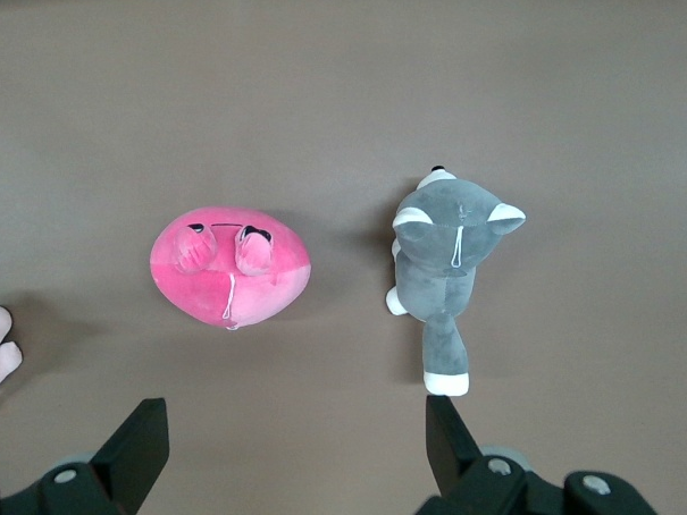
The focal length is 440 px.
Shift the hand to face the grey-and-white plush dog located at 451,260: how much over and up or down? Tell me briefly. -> It needs 15.1 cm right and 0.6 cm up.
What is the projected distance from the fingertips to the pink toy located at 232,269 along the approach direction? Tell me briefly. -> 29.7 cm ahead.
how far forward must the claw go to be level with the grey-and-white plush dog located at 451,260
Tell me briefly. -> Approximately 31.9 cm.
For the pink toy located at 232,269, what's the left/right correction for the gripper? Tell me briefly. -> Probably 8.4 cm left.
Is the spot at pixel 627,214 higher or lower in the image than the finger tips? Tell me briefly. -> In the image, the spot at pixel 627,214 appears higher than the finger tips.
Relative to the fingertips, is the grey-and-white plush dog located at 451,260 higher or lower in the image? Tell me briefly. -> In the image, the grey-and-white plush dog located at 451,260 appears higher than the fingertips.
